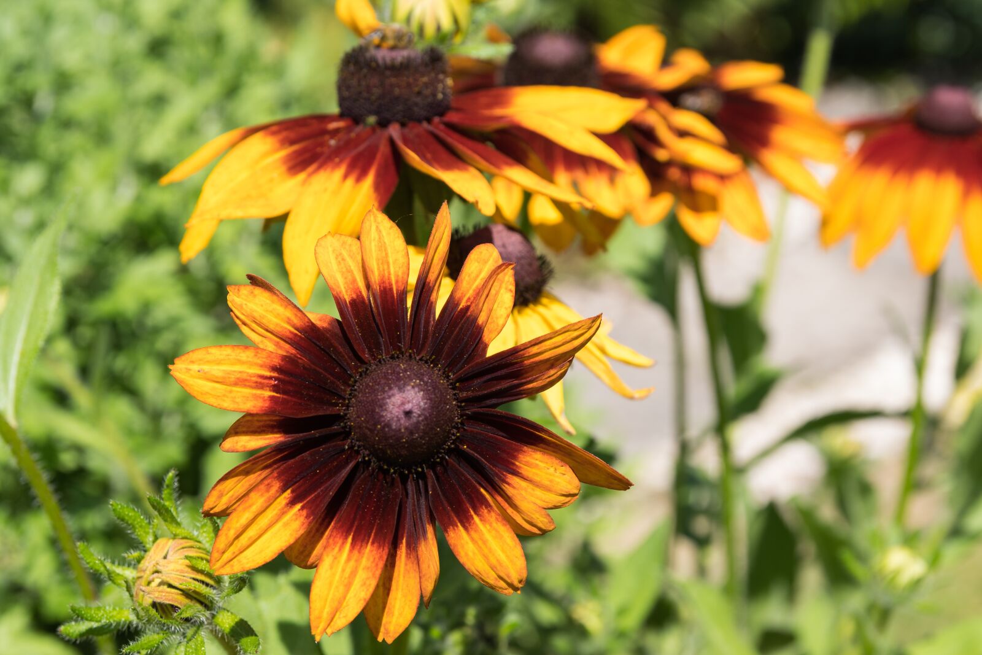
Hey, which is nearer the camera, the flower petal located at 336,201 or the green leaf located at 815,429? the flower petal
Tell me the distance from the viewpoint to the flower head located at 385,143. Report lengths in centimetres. 26 cm
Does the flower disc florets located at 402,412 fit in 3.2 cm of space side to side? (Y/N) Y
